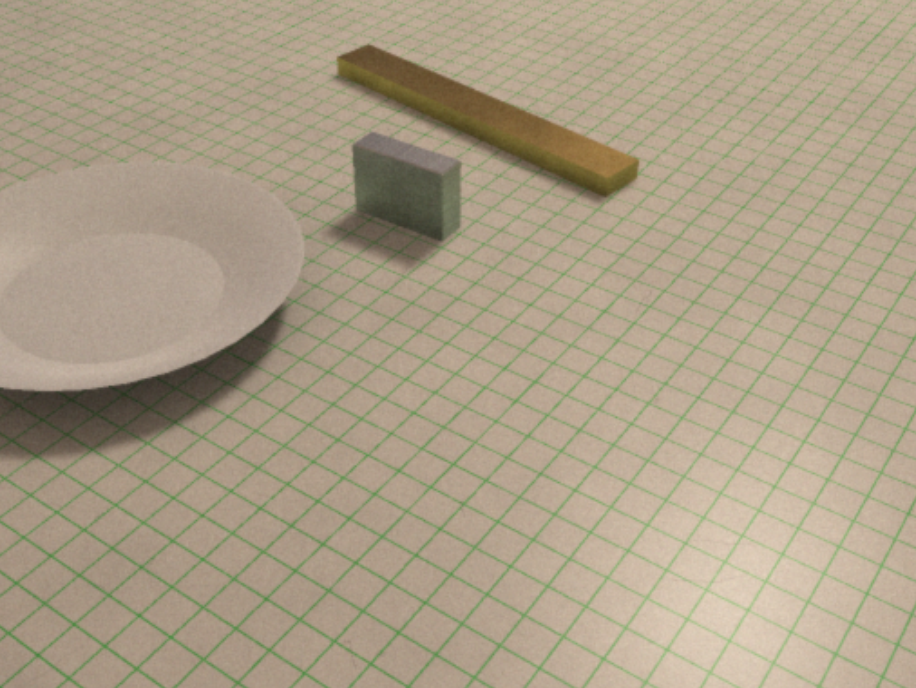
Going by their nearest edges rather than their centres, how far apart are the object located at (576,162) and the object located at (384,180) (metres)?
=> 0.08 m
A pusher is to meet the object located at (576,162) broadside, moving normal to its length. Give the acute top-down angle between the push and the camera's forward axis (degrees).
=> 44°
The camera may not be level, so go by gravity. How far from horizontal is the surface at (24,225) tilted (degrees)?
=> 29°
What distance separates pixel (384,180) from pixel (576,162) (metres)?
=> 0.12 m
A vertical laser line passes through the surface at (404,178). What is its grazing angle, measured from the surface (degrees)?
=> 0°
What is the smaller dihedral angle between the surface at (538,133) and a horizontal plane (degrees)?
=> 0°
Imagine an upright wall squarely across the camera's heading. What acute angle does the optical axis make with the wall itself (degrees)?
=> 52°
